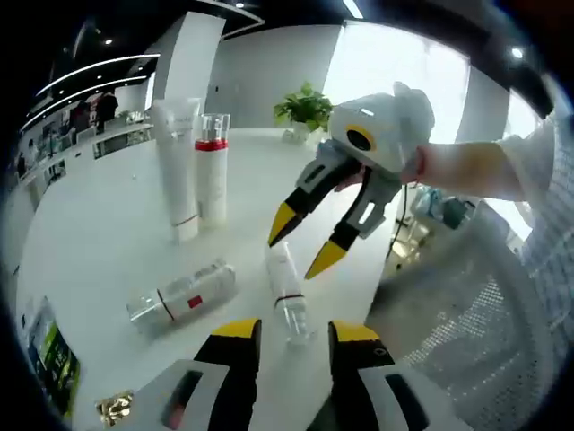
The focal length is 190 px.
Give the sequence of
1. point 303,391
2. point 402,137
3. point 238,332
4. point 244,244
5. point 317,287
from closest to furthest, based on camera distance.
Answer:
point 238,332 < point 402,137 < point 303,391 < point 317,287 < point 244,244

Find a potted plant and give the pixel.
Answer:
(305, 106)

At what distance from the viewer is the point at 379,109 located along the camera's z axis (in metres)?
0.110

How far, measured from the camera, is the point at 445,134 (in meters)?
1.465

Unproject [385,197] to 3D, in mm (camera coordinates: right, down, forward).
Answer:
(88, -34, 169)

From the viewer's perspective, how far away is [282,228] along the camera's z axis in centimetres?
20.1

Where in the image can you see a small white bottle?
(287, 289)

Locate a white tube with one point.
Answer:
[177,166]

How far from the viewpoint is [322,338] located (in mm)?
209

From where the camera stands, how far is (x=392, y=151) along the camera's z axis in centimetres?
12.1

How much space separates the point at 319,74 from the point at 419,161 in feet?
8.951

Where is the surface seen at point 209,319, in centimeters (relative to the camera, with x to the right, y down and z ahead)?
(-10.2, 10.3, 19.3)

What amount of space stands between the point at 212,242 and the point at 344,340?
12.10 inches

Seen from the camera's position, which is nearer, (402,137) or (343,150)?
(402,137)

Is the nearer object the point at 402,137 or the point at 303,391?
the point at 402,137

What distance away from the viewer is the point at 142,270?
21.4 cm

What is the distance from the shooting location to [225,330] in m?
0.087

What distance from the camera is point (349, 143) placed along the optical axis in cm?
14.2

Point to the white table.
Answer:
[99,224]

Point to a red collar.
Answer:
(212, 145)

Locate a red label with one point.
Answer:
(195, 302)

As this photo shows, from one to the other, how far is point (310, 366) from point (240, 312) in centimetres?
10.7

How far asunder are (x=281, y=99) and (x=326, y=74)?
0.819 metres
